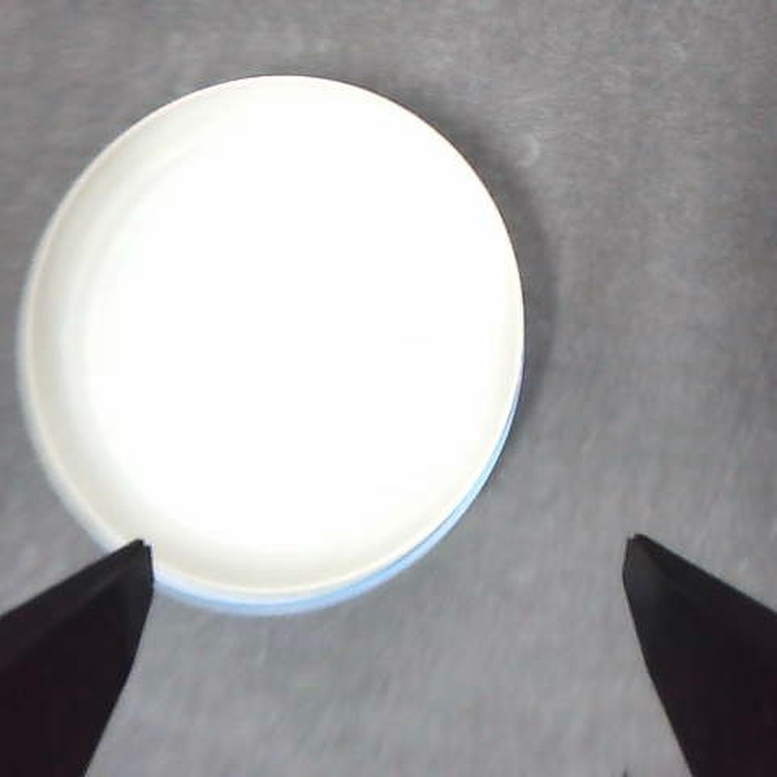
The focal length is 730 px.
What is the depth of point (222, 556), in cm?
30.3
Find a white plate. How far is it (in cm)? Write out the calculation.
Pixel: (272, 322)
Opposite edges: (271, 76), (271, 611)
Apparent size = 611 − 76 = 535 px
Actual size ≈ 23.0 cm
Depth = focal length × actual size ÷ apparent size = 730 × 23.0 ÷ 535 = 31.4 cm
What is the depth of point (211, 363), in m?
0.324
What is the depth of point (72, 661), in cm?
9.7
